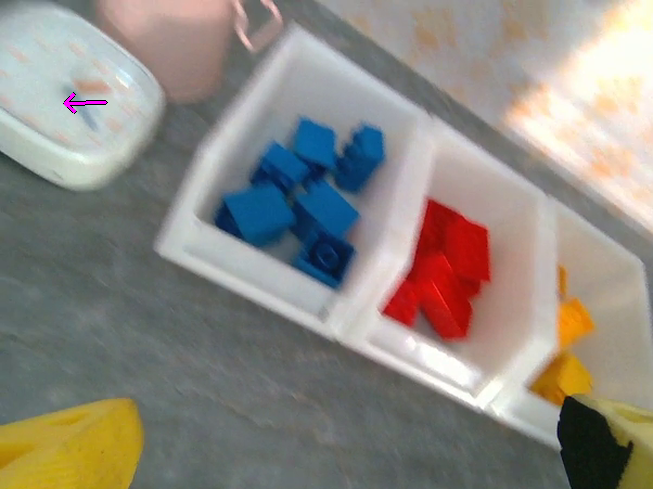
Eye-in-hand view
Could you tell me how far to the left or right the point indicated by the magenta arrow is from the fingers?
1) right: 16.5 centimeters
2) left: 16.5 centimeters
2) left: 16.5 centimeters

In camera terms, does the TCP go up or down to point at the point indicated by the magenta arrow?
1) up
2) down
1) up

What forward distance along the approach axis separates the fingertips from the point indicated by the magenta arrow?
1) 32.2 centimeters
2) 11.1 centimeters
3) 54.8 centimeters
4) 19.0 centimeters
4) 19.0 centimeters

